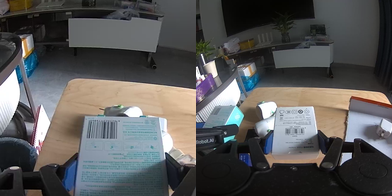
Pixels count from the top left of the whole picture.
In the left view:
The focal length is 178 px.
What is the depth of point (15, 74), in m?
0.568
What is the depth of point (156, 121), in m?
0.153
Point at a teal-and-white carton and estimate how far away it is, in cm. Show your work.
Pixel: (122, 156)
Endpoints: (76, 163), (165, 158)
Apparent span = sqrt((165 - 76)^2 + (163 - 158)^2) = 89 px
Real span ≈ 6.7 cm
Distance from the camera = focal length * real span / apparent span = 178 * 6.7 / 89 = 13.4 cm
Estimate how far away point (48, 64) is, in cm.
124.1
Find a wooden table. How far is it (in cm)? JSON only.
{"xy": [182, 101], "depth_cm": 41.4}
